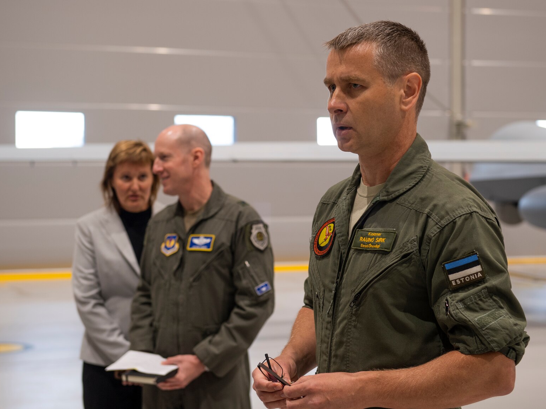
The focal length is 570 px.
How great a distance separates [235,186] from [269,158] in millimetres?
5593

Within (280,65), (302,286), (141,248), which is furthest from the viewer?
(280,65)

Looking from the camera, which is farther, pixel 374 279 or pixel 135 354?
pixel 135 354

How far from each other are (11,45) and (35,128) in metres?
1.55

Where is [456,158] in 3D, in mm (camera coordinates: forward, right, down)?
(5860, 1898, -476)

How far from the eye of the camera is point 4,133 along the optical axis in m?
10.5

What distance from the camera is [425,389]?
1.09 meters

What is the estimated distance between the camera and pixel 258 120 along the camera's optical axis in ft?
37.9

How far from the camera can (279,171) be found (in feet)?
38.0

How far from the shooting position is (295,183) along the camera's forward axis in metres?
11.7

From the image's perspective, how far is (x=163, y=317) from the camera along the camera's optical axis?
7.94 feet

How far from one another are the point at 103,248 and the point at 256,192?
885cm

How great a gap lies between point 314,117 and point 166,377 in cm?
1003

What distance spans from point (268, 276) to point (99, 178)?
9.15 metres

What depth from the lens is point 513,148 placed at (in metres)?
5.90

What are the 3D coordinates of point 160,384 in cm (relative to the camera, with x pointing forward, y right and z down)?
(221, -43, 69)

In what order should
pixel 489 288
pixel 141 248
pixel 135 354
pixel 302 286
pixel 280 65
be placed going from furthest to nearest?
pixel 280 65, pixel 302 286, pixel 141 248, pixel 135 354, pixel 489 288

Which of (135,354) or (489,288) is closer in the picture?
(489,288)

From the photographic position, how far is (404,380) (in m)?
1.11

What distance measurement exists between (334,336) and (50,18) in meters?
10.9

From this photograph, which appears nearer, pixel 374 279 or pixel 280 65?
pixel 374 279

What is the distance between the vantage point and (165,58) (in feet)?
36.4

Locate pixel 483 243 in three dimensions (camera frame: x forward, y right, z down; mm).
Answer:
(1089, 406, 75)
